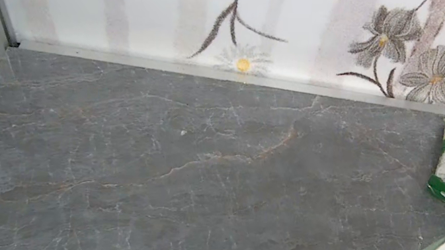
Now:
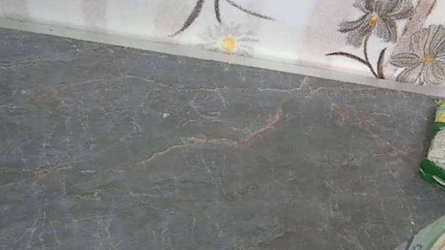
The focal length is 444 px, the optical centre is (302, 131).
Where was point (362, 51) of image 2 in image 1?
[372, 71]
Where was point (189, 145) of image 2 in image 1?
[205, 161]
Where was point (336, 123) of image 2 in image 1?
[347, 140]
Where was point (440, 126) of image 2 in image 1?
out of view
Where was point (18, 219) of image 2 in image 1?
[44, 230]
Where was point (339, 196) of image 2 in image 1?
[349, 211]
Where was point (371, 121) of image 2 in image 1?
[380, 138]
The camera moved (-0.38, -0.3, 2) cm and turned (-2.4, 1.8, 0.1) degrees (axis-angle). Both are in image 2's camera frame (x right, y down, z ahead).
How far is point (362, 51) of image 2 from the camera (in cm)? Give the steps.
In image 1: (372, 71)
Lens distortion: small, but non-square pixels can throw off triangulation
Depth by eye ≈ 62.9 cm
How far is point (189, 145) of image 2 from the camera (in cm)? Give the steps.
In image 1: (205, 161)
Lens distortion: small
Corrected for the turn = (205, 161) rotated by (2.4, -1.8, -0.1) degrees = (191, 143)
Disparity in x = 191 - 189 = 2 px, too small to triangulate
Depth by eye ≈ 48.9 cm
